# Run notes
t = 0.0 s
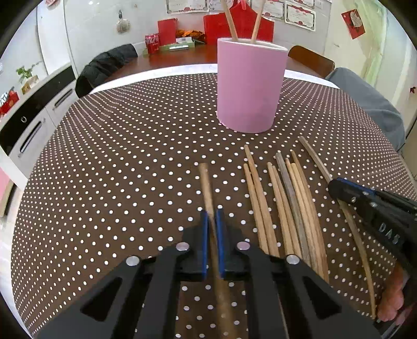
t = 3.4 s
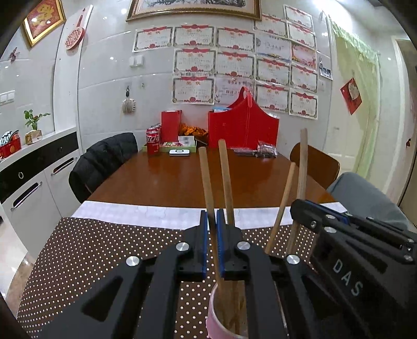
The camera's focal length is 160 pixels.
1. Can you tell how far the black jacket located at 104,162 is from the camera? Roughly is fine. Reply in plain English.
In camera coordinates, the black jacket located at 104,162 has a depth of 59 centimeters.
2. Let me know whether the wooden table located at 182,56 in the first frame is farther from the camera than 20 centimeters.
Yes.
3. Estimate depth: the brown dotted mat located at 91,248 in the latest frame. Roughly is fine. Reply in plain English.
The estimated depth of the brown dotted mat located at 91,248 in the latest frame from the camera is 23 centimeters.
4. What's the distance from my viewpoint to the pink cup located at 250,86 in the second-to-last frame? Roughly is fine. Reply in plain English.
Along the camera's viewing axis, the pink cup located at 250,86 in the second-to-last frame is 14 centimeters out.
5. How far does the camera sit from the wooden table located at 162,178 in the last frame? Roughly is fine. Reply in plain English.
The wooden table located at 162,178 in the last frame sits 53 centimeters from the camera.
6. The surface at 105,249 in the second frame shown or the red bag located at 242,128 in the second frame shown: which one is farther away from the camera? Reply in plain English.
Between the surface at 105,249 in the second frame shown and the red bag located at 242,128 in the second frame shown, the one lying at greater depth is the red bag located at 242,128 in the second frame shown.
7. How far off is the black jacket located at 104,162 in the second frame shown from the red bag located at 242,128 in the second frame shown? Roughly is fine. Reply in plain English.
The estimated distance from the black jacket located at 104,162 in the second frame shown to the red bag located at 242,128 in the second frame shown is 72 centimeters.
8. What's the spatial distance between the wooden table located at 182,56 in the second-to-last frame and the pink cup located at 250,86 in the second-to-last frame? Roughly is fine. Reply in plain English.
In the real scene, the wooden table located at 182,56 in the second-to-last frame and the pink cup located at 250,86 in the second-to-last frame are separated by 51 centimeters, point to point.
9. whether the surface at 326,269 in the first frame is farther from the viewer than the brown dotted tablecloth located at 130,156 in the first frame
No.
